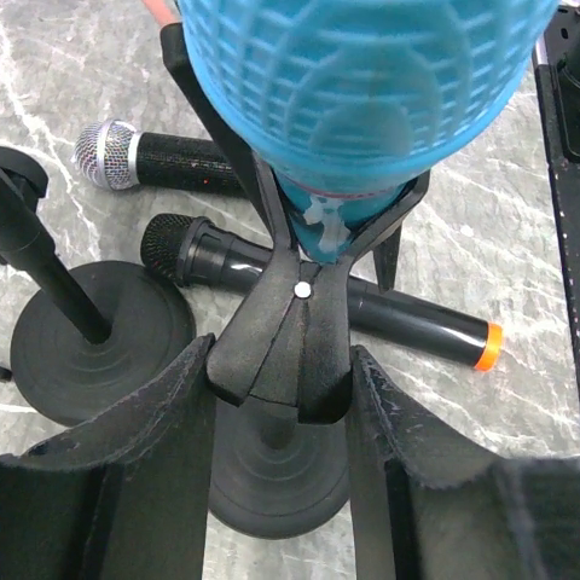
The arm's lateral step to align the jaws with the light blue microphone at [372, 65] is 0.014 m to the right.
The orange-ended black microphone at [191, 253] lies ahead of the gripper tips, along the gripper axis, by 0.147 m.
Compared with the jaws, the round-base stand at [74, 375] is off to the left.
